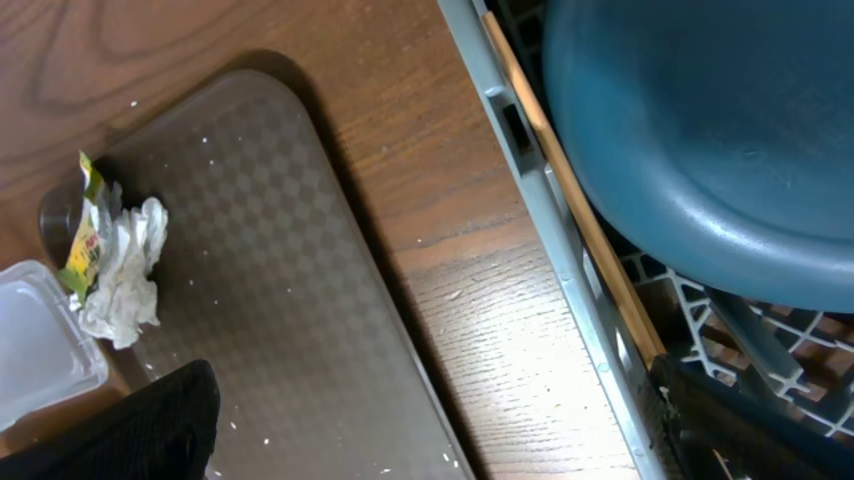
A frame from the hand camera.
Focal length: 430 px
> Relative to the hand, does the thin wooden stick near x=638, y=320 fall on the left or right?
right
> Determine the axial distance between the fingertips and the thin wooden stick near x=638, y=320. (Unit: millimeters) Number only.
89
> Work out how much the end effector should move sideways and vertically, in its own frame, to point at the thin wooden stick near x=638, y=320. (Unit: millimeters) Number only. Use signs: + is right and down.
96, 42
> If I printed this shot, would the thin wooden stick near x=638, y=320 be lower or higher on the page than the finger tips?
higher
